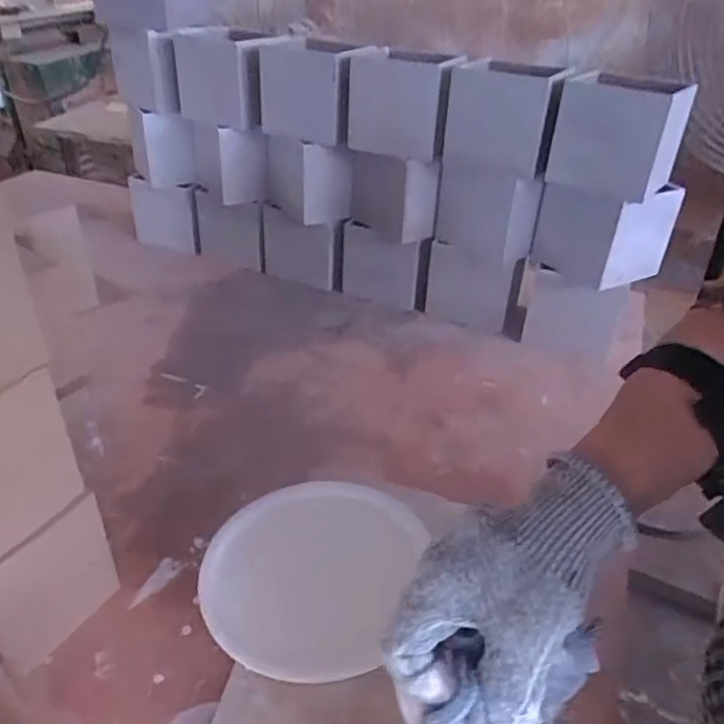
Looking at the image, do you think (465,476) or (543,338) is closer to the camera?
(465,476)

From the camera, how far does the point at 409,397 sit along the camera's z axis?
0.752m

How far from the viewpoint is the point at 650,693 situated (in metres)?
1.185

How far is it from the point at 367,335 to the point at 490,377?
173 millimetres

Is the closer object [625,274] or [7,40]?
[625,274]

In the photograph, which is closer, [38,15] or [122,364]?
[122,364]

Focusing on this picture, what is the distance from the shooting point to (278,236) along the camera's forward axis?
2.993 ft

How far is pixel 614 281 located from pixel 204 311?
0.527 meters

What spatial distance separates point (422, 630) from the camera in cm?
29.4

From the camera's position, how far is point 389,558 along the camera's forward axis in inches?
19.36

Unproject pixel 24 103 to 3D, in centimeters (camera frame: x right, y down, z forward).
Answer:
(-117.5, -90.2, 222.3)

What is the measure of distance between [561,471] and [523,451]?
1.195 ft

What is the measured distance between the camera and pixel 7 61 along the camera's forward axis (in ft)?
7.220

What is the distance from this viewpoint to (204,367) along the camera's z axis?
2.543 ft

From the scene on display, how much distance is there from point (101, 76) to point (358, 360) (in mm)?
2021

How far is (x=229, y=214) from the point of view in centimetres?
93.8

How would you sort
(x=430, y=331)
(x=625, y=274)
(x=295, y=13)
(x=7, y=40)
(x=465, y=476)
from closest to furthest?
(x=465, y=476), (x=625, y=274), (x=430, y=331), (x=7, y=40), (x=295, y=13)

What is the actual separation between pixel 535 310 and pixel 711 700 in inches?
17.74

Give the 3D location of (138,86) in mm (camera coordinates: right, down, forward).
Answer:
(-368, -454, 1049)

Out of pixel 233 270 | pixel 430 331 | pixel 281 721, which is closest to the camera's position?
pixel 281 721

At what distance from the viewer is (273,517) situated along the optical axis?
520 millimetres

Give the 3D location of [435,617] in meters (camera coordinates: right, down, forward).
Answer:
(0.034, 0.117, 0.293)

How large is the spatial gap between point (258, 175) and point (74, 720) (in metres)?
0.689
